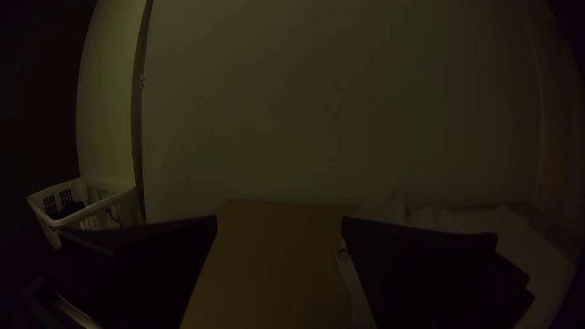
the camera and the surface at (x=146, y=75) more than 100 centimetres apart? Return a boolean.
Answer:
false
What's the camera depth reading for the surface at (x=444, y=206)? Round it.
Answer:
I'd estimate 54 centimetres.
Give me the depth of the surface at (x=221, y=195). Round it.
Answer:
About 63 centimetres.
need distance the surface at (x=146, y=75) to the surface at (x=455, y=136)
Round it.
Answer:
Looks like 105 centimetres.
Give the depth of the surface at (x=336, y=27) relative to the camera. Round it.
Answer:
I'd estimate 48 centimetres.
Depth comparison between the surface at (x=397, y=99) and the surface at (x=207, y=180): which is farther?
Answer:
The surface at (x=207, y=180) is farther.
Kindly provide the distance between the surface at (x=221, y=195) and the surface at (x=207, y=180). Round it.
Answer:
~6 centimetres
